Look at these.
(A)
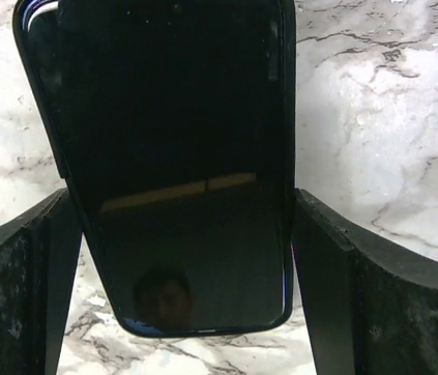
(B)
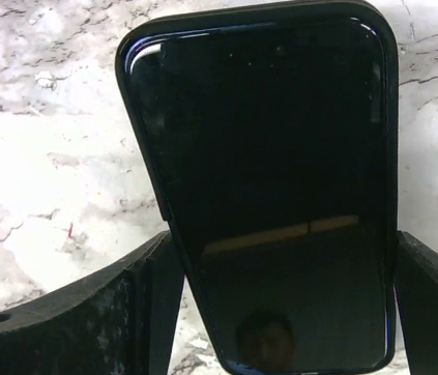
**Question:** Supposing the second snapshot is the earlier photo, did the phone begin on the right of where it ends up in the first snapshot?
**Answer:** yes

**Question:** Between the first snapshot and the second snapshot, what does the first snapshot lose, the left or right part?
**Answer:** left

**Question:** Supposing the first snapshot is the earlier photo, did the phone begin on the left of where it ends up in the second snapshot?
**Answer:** yes

